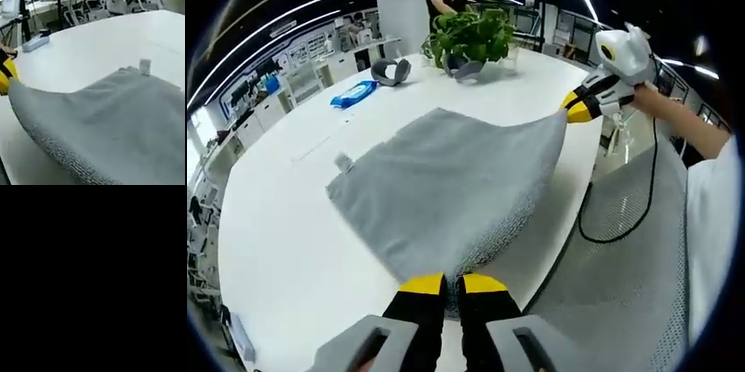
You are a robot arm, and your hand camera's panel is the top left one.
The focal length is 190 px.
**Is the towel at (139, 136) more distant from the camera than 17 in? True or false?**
False

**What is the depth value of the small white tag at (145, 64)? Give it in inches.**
About 19.0 in

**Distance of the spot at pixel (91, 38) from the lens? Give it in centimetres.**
About 74.4 cm

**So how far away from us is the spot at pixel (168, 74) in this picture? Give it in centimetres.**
About 45.8 cm

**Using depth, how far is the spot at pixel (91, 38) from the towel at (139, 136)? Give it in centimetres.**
About 53.9 cm

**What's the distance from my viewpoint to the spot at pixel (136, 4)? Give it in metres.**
About 3.306 m

